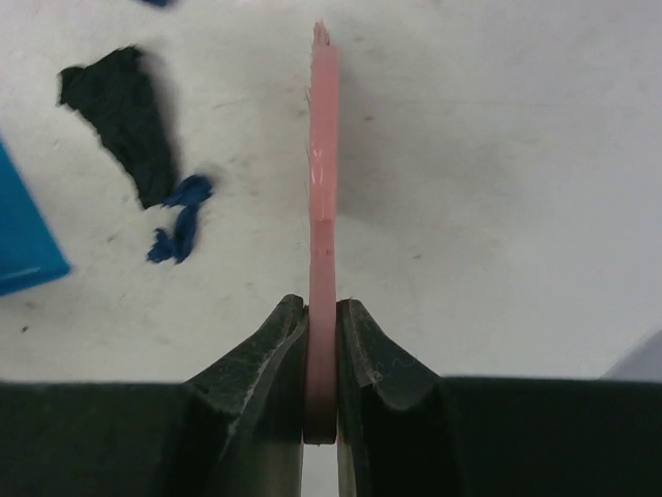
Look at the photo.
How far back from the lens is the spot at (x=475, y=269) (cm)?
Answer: Around 33.9 cm
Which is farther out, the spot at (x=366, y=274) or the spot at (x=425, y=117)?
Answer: The spot at (x=366, y=274)
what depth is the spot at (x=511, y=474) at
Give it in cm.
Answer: Around 2.9 cm
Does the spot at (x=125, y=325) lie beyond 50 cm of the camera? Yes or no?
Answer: No
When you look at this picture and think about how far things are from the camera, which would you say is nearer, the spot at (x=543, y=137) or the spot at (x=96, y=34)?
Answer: The spot at (x=96, y=34)
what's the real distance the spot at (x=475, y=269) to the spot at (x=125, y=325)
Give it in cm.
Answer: Around 26.4 cm
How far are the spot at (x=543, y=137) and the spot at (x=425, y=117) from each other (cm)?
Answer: Around 8.3 cm
